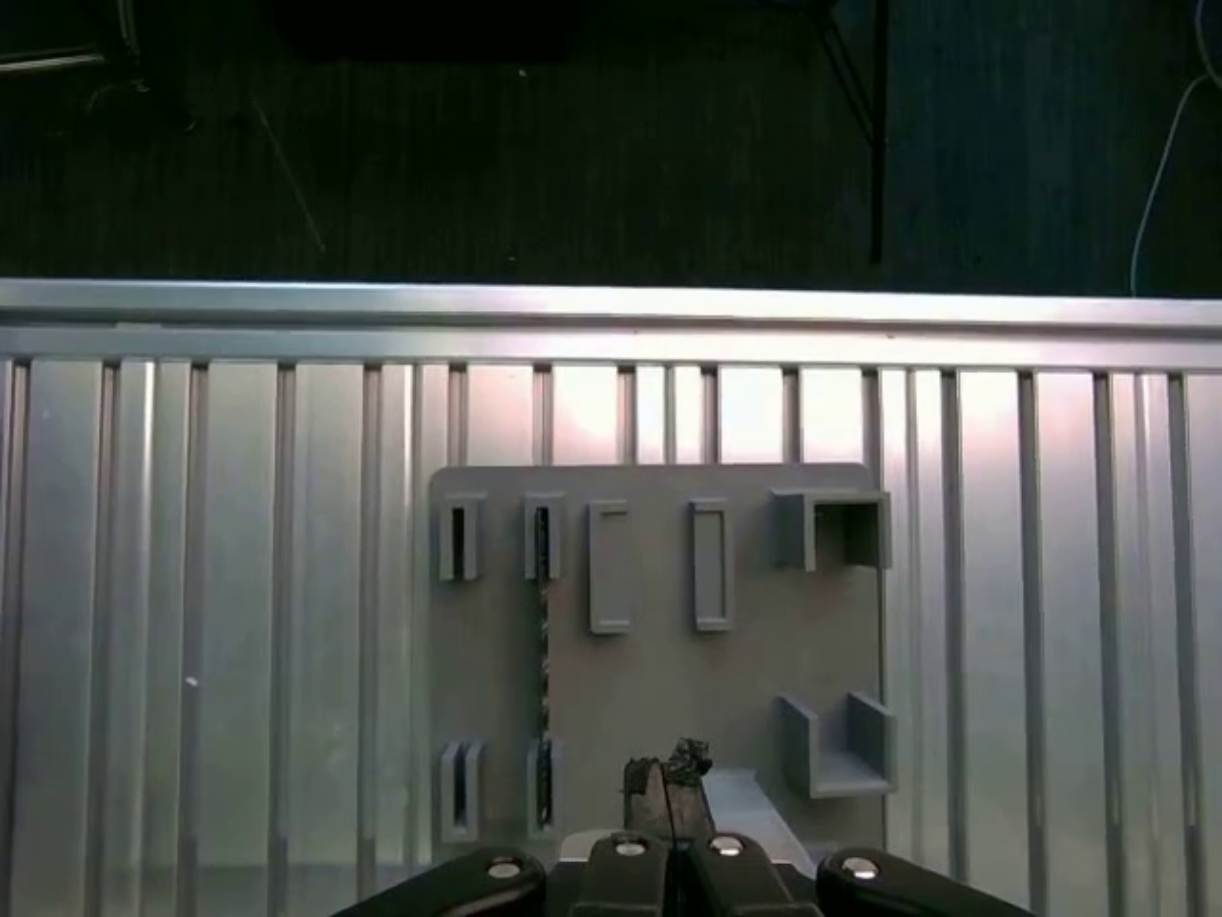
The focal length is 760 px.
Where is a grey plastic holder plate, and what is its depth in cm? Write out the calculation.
Pixel: (715, 606)
Endpoints: (430, 662), (879, 653)
Span in pixels = sqrt((879 - 430)**2 + (662 - 653)**2) = 449 px
Actual span ~ 20.7 cm
Depth = focal length * actual span / span in pixels = 760 * 20.7 / 449 = 35.0 cm
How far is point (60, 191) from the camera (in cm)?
112.2
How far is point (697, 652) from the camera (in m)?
0.35
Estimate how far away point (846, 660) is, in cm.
35.2
